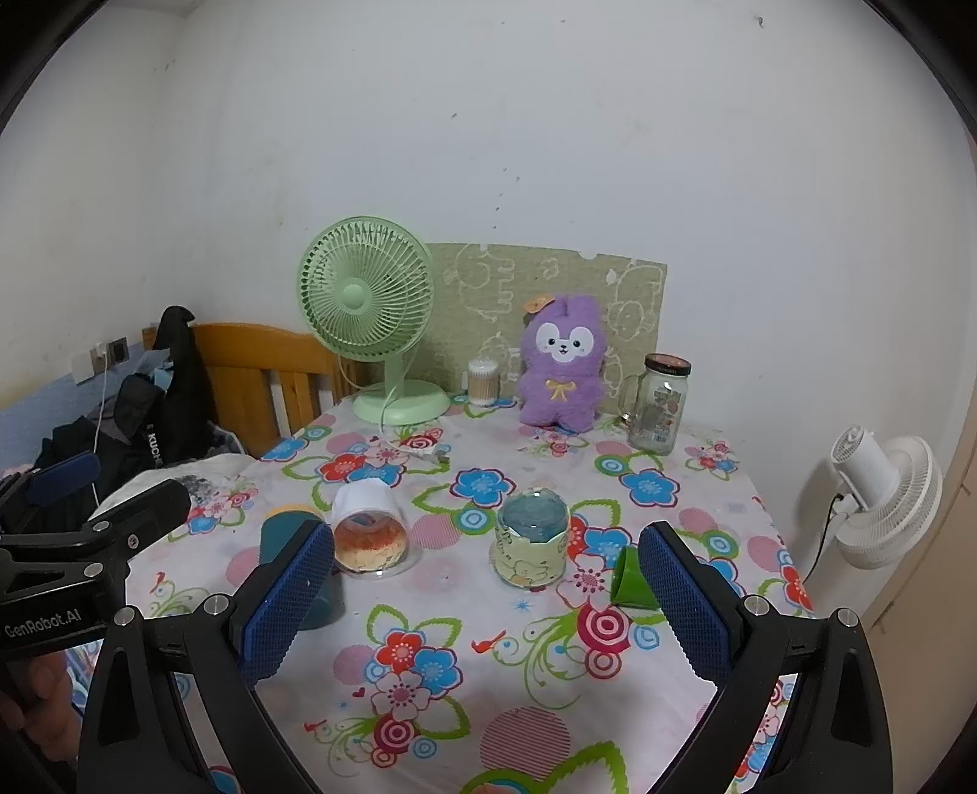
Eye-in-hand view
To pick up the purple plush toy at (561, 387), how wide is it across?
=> 12 centimeters
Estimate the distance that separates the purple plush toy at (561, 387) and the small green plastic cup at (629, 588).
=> 36 centimeters
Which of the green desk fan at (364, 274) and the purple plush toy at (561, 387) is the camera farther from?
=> the purple plush toy
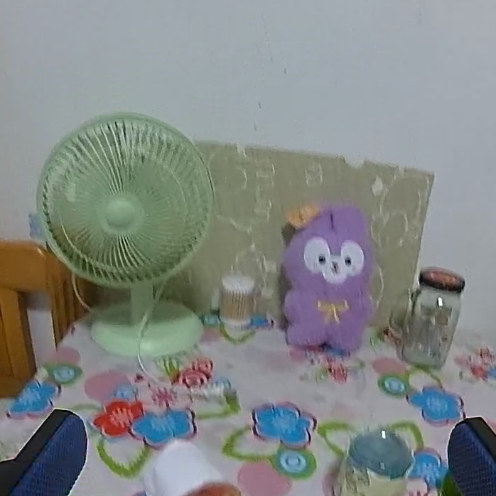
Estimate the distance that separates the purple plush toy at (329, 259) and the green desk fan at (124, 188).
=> 32 centimeters
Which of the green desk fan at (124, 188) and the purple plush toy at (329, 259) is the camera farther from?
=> the purple plush toy
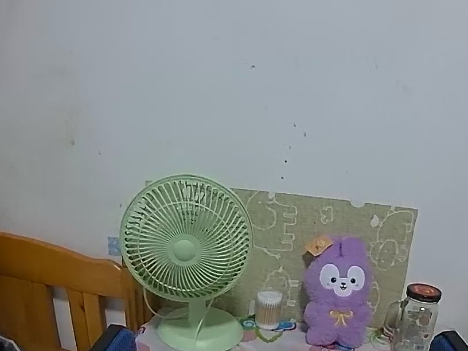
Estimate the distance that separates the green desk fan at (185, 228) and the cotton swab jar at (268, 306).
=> 29 centimeters
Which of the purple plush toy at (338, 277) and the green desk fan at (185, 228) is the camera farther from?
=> the purple plush toy
